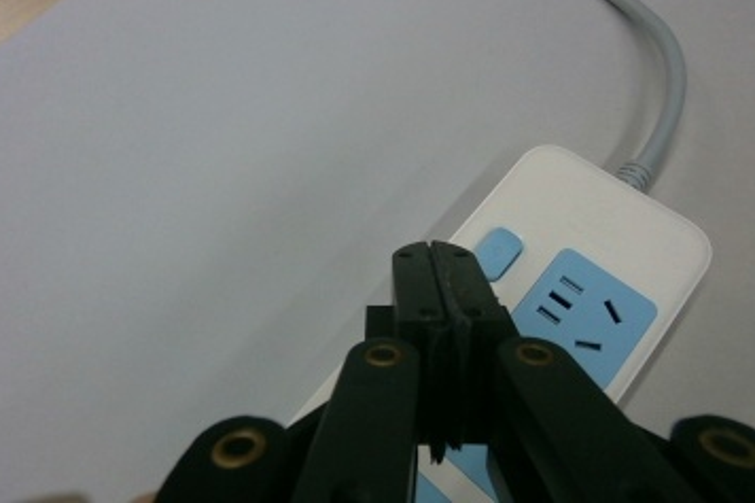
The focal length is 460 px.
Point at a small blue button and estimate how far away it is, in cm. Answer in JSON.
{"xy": [499, 251], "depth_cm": 15.6}
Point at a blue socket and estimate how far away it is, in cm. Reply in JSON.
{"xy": [584, 317], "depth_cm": 14.7}
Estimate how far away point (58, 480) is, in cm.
16.9
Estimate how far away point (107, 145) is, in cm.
22.9
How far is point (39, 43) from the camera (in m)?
0.26
